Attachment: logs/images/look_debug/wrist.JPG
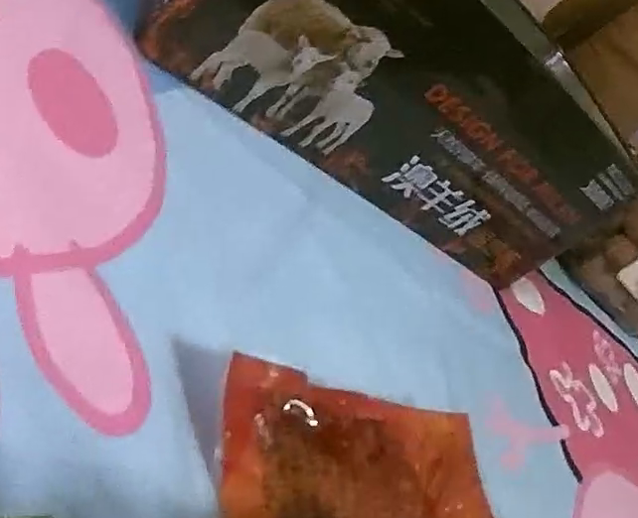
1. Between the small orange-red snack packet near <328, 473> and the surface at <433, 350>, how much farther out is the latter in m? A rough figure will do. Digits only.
0.09
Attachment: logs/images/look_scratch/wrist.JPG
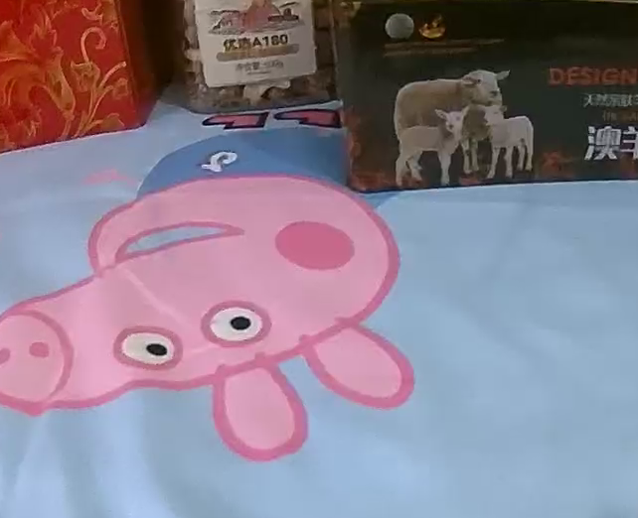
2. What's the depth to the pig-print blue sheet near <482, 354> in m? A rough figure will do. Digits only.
0.23
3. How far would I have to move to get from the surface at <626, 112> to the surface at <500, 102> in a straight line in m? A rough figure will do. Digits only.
0.06
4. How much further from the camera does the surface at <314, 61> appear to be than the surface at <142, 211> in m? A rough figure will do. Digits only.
0.08
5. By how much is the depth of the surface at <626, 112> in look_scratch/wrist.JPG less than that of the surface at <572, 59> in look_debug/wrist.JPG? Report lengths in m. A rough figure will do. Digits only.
0.20
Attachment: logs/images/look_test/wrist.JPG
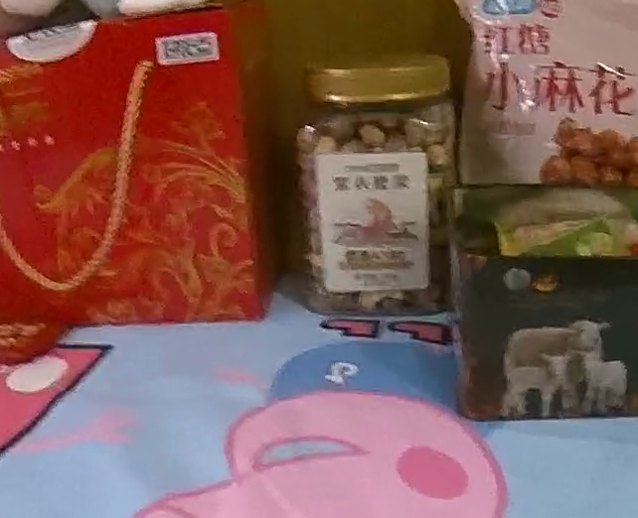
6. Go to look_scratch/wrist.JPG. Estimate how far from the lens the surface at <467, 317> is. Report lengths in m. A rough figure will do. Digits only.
0.24
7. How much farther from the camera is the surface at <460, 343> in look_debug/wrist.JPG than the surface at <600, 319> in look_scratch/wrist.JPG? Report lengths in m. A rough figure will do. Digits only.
0.04
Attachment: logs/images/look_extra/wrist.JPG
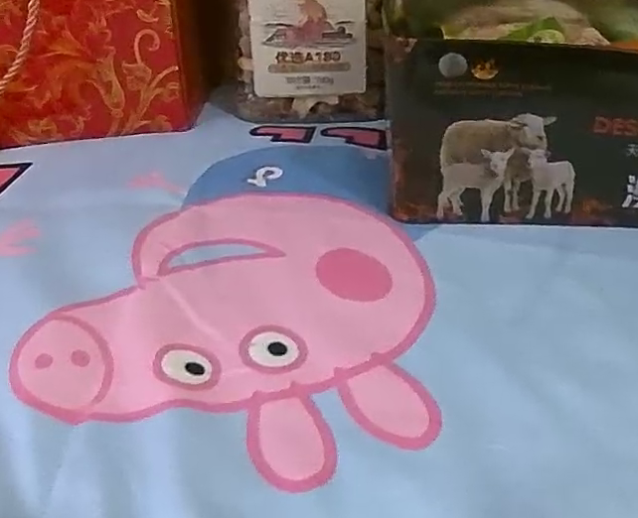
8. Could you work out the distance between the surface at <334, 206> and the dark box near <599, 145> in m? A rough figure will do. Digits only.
0.12
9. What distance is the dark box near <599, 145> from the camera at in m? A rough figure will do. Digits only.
0.30
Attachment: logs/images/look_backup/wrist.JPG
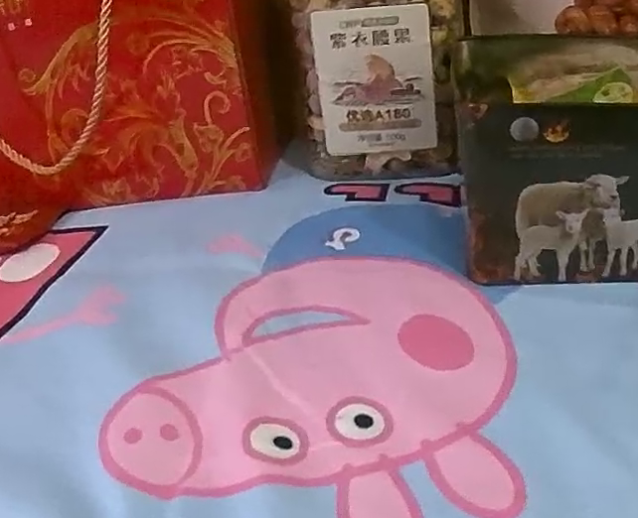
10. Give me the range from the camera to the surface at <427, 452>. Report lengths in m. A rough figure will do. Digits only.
0.24
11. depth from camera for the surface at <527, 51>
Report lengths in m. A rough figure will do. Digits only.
0.39
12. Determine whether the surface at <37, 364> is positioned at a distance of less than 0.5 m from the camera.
Yes
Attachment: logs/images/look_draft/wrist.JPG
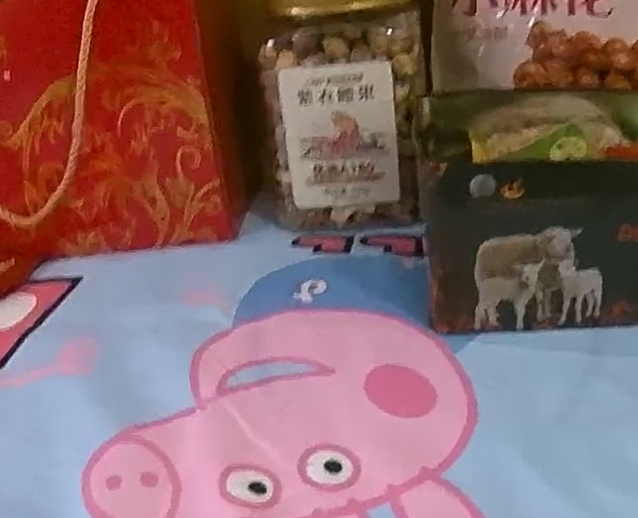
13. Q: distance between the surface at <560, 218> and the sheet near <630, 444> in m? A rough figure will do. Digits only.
0.10
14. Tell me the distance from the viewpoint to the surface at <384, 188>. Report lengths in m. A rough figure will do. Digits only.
0.44
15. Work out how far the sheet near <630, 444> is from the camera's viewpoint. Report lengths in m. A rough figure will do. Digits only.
0.26
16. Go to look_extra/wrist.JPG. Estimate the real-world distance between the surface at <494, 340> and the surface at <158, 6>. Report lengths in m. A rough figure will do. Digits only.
0.27
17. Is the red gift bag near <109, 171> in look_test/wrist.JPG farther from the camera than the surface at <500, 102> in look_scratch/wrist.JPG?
Yes
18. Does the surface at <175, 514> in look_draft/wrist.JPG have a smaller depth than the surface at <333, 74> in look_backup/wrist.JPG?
Yes
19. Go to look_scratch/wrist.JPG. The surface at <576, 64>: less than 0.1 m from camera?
No
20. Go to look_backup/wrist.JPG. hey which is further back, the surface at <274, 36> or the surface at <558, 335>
surface at <274, 36>
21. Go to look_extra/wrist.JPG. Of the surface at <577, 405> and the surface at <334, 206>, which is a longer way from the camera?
surface at <334, 206>
